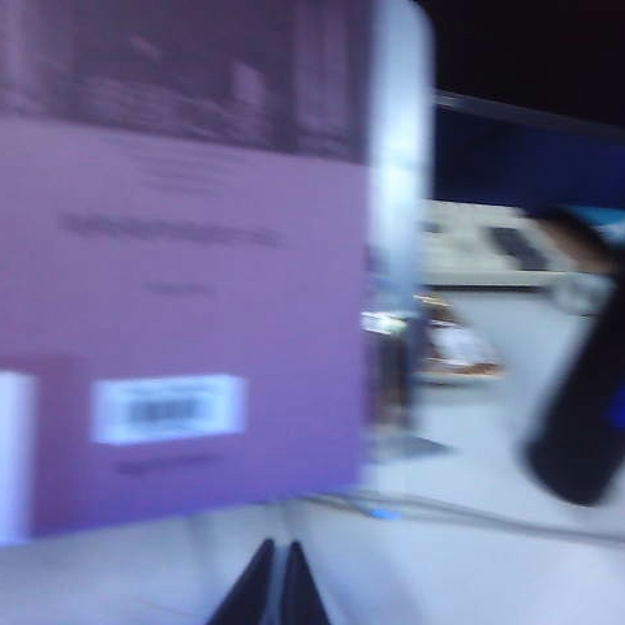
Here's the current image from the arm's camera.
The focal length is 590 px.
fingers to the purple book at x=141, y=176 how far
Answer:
4.8 inches from the fingertips.
